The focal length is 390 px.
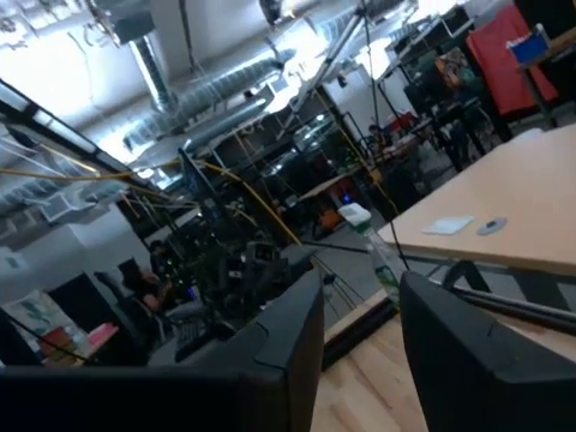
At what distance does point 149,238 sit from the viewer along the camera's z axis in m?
5.003

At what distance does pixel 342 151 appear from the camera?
5.546 metres

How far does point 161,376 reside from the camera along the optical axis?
0.037 meters

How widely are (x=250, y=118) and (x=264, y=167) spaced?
0.705 meters

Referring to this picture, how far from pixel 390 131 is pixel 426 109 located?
89.7cm

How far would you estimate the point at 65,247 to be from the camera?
4.786m

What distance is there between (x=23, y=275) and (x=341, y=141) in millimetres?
4179

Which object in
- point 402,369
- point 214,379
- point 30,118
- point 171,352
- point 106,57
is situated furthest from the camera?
point 106,57

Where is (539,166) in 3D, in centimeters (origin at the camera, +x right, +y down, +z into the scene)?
(72.5, -14.4, 106.0)

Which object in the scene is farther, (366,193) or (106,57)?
(366,193)

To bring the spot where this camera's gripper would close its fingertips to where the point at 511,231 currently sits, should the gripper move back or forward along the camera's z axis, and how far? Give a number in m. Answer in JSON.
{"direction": "forward", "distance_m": 0.697}

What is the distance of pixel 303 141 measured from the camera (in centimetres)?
559.5

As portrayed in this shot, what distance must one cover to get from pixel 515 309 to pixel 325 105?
529.8 cm

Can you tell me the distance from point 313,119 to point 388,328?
504.3cm

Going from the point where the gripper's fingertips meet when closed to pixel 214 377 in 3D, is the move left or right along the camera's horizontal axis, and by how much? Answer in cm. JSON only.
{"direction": "left", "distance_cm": 2.8}

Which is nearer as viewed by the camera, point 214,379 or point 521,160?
point 214,379

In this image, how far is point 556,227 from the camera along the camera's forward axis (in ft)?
2.297

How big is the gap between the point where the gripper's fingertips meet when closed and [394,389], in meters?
0.607

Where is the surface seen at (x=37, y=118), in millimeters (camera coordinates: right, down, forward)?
(-1401, -552, 2341)

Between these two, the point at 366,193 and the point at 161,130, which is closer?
the point at 161,130

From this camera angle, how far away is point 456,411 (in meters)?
0.071

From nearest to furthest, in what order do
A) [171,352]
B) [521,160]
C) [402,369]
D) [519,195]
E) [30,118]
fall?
[402,369], [519,195], [521,160], [171,352], [30,118]

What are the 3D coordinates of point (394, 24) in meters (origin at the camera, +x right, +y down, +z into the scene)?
(1.475, -2.652, 5.297)

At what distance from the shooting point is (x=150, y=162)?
16.237ft

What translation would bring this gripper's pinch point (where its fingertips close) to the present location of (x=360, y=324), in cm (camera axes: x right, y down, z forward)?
(14.8, 23.1, 78.3)

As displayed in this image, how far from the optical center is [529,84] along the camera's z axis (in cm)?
331.7

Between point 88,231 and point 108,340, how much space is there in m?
2.032
